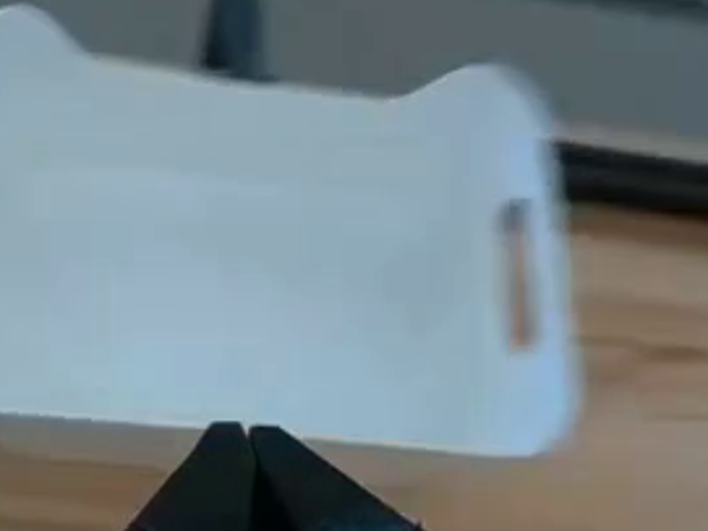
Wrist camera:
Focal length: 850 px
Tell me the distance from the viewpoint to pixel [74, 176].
roughly 34.0 centimeters

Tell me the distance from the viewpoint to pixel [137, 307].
roughly 32.4 centimeters

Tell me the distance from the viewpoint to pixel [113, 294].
roughly 32.3 centimeters

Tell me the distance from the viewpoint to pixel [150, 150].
roughly 32.6 centimeters

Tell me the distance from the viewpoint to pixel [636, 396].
roughly 37.0 centimeters

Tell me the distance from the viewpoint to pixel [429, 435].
roughly 33.6 centimeters

